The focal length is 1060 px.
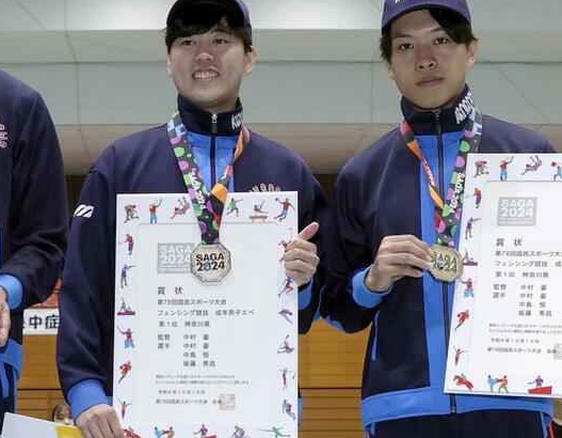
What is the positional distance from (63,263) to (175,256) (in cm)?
33

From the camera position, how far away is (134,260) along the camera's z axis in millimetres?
2336

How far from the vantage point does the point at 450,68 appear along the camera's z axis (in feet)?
8.47

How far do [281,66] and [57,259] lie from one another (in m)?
10.8

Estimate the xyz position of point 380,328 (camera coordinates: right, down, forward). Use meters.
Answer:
(0.23, 0.26, 2.50)

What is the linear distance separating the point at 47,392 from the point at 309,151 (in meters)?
5.30

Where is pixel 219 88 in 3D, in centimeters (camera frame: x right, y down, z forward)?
(-14, -31, 248)

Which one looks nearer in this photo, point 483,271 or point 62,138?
point 483,271

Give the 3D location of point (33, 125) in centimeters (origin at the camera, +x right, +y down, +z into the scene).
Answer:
(-59, -22, 249)

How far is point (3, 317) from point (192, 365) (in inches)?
16.4

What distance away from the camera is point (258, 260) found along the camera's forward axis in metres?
2.34

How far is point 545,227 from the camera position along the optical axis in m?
2.42

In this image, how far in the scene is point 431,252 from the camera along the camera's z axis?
7.87ft

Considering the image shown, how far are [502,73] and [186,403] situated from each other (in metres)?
11.3

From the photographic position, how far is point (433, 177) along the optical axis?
2.52 meters

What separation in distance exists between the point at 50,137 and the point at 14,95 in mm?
130

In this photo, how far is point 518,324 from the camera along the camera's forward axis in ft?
7.74

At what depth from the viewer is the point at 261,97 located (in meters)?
13.0

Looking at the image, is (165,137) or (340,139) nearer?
(165,137)

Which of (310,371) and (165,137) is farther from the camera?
(310,371)

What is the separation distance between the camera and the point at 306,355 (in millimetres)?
16018
